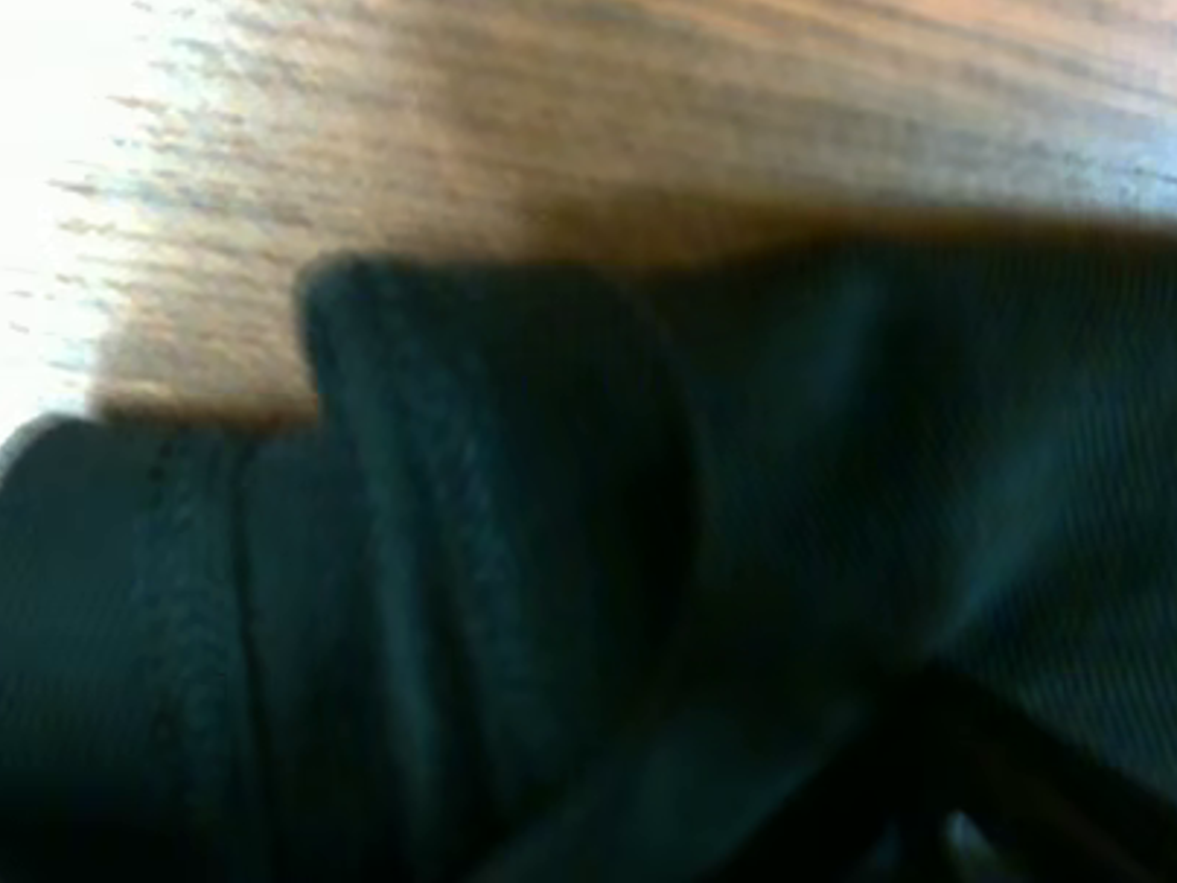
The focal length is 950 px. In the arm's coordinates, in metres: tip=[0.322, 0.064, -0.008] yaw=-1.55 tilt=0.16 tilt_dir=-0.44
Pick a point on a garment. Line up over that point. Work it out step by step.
Garment: at (476, 633)
Spot straight below the gripper: (495, 695)
Error right in the picture ≈ -0.003 m
Error up in the picture ≈ 0.017 m
Picture right, in the arm's axes = (cos(yaw), sin(yaw)) = (cos(-1.55), sin(-1.55)) = (0.021, -1.000)
Picture up, in the arm's axes = (-sin(yaw), cos(yaw)) = (1.000, 0.021)
Move = error right * picture right + error up * picture up = -0.003 * (0.021, -1.000) + 0.017 * (1.000, 0.021) = (0.017, 0.003) m
Goal = tip + move = (0.322, 0.064) + (0.017, 0.003) = (0.339, 0.067) m
Length of the move = sqrt(0.017^2 + 0.003^2) = 0.017 m
Lined up already (within 0.02 m)? 0.017 < 0.02, so yes
